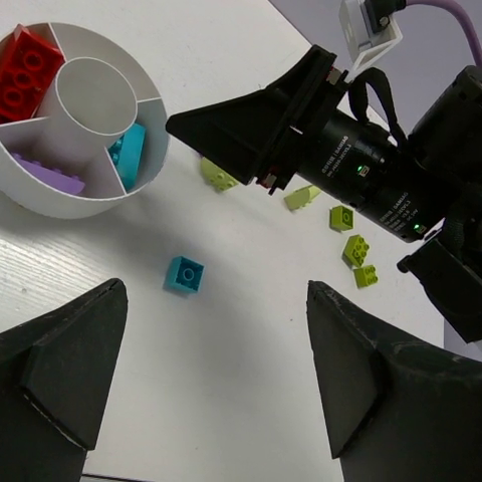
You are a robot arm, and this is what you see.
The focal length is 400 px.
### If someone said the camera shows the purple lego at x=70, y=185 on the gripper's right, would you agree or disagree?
Disagree

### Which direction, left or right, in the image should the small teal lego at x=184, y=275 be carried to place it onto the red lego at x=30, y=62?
Left

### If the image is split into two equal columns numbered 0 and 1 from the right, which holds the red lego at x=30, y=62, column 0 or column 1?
Column 1

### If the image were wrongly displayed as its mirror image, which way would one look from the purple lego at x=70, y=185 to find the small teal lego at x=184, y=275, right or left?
Left

